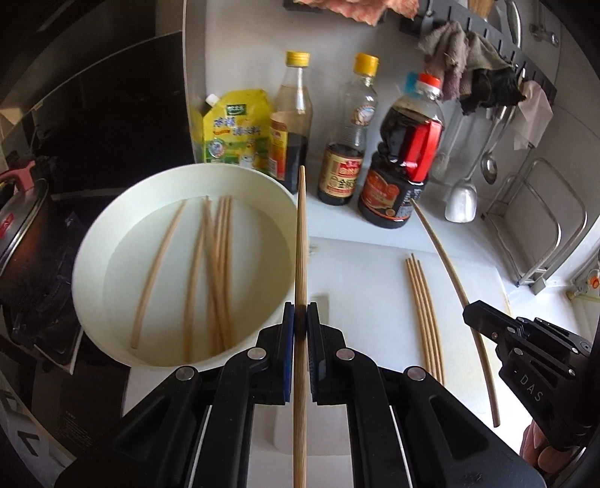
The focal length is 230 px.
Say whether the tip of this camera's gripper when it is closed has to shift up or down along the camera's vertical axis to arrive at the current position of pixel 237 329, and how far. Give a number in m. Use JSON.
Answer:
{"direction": "down", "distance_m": 0.044}

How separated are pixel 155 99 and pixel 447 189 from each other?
0.608m

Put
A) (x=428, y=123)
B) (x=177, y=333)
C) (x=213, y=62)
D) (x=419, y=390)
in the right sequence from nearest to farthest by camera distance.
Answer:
(x=419, y=390), (x=177, y=333), (x=428, y=123), (x=213, y=62)

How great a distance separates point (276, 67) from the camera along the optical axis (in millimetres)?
291

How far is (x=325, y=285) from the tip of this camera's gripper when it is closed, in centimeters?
15.0

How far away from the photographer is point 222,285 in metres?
0.244

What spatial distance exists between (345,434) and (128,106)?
538mm

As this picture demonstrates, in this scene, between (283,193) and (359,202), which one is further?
(359,202)

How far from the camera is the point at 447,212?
15.57 inches

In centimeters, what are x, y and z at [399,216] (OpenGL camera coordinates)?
(16.4, 5.8, -35.1)

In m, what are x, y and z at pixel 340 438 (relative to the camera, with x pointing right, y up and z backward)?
(0.039, -0.181, -0.166)

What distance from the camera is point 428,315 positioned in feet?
0.835

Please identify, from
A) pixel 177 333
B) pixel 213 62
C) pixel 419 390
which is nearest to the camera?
pixel 419 390

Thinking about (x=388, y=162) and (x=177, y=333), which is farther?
(x=388, y=162)

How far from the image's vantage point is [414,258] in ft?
1.021

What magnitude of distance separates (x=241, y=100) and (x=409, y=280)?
1.313ft

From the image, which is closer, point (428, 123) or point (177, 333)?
point (177, 333)

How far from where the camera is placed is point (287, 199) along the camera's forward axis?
27.5cm

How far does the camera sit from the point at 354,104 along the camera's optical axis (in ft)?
0.858

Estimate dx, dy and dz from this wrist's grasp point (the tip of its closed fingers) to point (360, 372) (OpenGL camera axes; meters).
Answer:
(0.020, -0.005, 0.064)

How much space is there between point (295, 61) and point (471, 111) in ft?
0.957

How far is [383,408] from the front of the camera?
0.050m

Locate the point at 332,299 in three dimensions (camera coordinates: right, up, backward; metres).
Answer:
(0.037, -0.057, -0.265)

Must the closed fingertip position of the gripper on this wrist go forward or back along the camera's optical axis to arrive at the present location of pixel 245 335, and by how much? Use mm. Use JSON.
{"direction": "forward", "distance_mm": 84}

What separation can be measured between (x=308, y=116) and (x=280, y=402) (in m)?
0.342

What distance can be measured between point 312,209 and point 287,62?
0.794 ft

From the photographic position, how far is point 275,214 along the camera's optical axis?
1.021 feet
